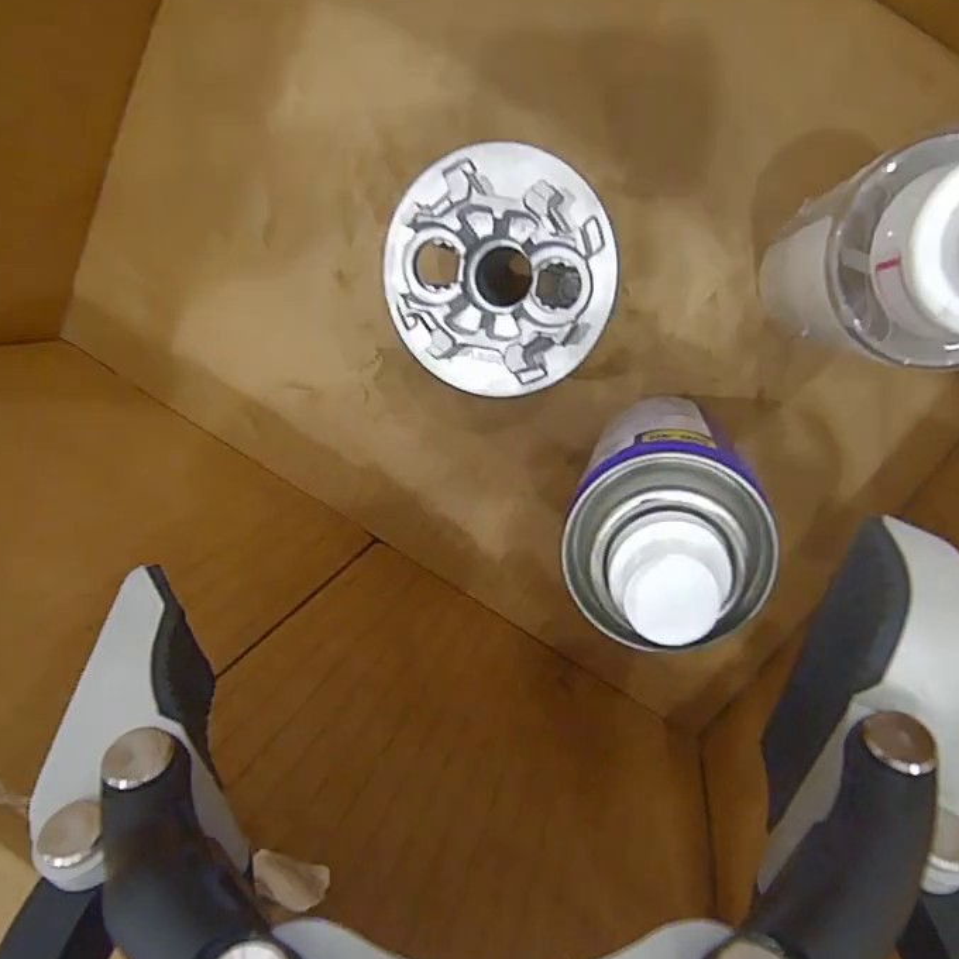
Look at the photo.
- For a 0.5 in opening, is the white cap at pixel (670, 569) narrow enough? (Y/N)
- N
